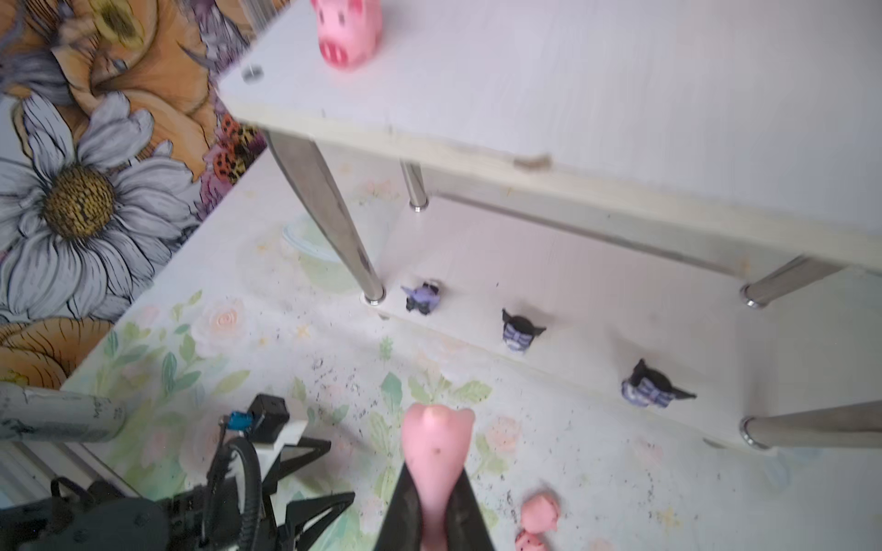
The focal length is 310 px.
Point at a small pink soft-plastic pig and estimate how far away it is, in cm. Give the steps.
Position in the image: (350, 19)
Edges: (318, 34), (381, 34)
Span in pixels = 381 - 318 = 63 px
Actual span ≈ 3.4 cm
Depth = focal length * actual span / span in pixels = 310 * 3.4 / 63 = 16.7 cm
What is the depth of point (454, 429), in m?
0.089
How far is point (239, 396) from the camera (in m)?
0.461
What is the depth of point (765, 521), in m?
0.350
